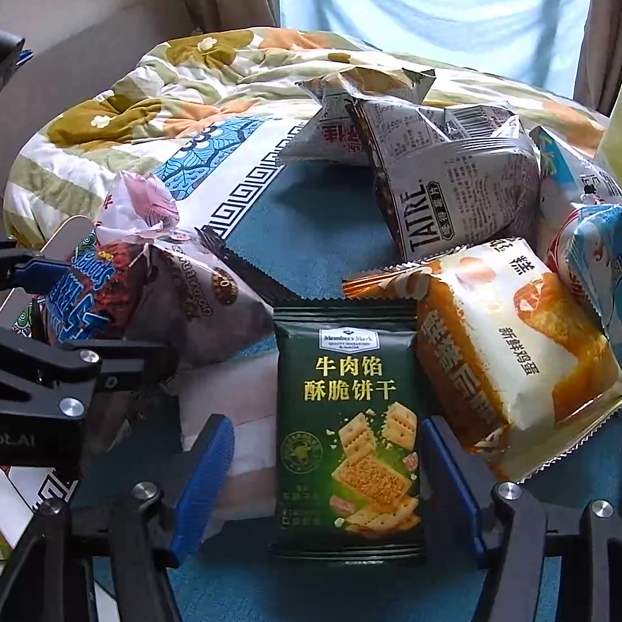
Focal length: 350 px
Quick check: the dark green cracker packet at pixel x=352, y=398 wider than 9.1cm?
No

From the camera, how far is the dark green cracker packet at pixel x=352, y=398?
102mm from the camera.

